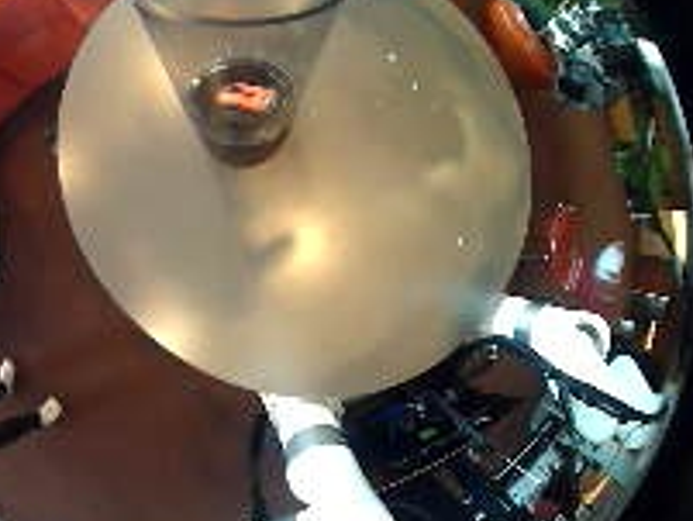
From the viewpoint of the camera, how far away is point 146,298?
266 millimetres

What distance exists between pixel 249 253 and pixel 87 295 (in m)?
1.076

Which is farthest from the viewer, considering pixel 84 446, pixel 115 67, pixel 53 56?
pixel 84 446

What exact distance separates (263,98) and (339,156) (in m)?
0.220

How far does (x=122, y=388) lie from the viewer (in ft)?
2.735

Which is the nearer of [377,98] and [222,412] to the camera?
[377,98]

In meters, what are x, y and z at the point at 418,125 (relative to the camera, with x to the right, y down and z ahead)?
(0.130, -0.212, 0.406)

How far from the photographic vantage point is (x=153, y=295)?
270 mm

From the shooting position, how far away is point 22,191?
1.708 ft

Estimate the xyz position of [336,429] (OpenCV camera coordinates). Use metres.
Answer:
(0.002, 0.243, 0.346)

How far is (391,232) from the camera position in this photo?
39.8 cm

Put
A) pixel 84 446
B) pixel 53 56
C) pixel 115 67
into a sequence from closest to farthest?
pixel 115 67
pixel 53 56
pixel 84 446

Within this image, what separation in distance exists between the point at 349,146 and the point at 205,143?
204mm

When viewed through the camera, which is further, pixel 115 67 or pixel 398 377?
pixel 398 377

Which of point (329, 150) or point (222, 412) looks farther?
point (222, 412)

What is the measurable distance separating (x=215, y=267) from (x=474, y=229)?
0.435 meters

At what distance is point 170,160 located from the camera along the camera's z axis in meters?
0.262

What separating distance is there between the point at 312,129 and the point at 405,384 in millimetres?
517

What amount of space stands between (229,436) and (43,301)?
1170 mm

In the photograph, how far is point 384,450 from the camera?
50.4 centimetres

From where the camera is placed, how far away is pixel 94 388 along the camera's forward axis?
0.772 metres

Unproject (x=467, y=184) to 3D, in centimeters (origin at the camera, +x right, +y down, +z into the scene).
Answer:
(22.0, -12.7, 45.5)

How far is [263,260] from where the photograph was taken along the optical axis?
1.070ft
